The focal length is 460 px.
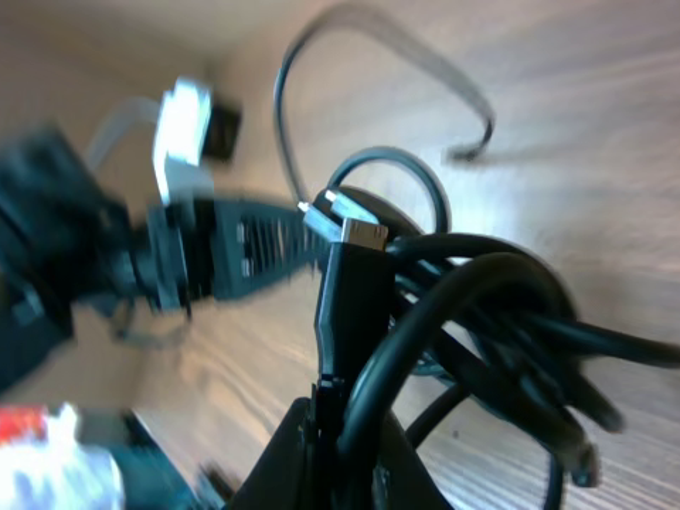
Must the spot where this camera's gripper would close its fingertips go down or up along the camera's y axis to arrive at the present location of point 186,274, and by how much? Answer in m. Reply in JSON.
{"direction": "up", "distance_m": 0.024}

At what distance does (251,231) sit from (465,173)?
0.228 m

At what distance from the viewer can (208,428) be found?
709 millimetres

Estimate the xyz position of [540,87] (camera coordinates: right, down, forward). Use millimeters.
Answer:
(164, -137, 370)

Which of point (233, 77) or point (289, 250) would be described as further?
point (233, 77)

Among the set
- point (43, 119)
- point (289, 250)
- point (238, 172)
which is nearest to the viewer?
point (289, 250)

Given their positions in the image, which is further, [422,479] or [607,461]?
[607,461]

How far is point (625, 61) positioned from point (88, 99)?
0.909m

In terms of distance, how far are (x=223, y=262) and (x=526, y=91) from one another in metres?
0.287

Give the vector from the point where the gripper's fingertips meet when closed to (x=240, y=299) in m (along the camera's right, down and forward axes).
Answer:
(-0.059, -0.008, 0.176)

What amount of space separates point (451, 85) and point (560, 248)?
0.204 meters

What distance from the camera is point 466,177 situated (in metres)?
0.411

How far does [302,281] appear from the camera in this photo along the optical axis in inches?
22.90

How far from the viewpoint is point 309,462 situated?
0.071 meters

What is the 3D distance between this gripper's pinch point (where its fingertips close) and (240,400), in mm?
595

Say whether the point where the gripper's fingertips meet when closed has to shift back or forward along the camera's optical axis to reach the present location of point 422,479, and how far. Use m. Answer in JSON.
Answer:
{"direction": "back", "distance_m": 0.033}

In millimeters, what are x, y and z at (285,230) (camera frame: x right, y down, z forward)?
(-32, -15, 270)

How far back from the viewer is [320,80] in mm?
636

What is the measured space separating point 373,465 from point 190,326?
0.811 metres

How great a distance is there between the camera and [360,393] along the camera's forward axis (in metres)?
0.081

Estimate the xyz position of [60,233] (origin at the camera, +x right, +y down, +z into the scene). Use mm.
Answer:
(-167, -13, 275)

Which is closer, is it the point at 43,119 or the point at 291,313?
the point at 291,313

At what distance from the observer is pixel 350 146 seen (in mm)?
555

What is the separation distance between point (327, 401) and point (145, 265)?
0.733ft

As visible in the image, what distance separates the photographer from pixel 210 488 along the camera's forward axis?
2.060 ft

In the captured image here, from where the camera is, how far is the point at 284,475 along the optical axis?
0.206ft

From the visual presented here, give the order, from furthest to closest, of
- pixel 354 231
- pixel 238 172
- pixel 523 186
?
1. pixel 238 172
2. pixel 523 186
3. pixel 354 231
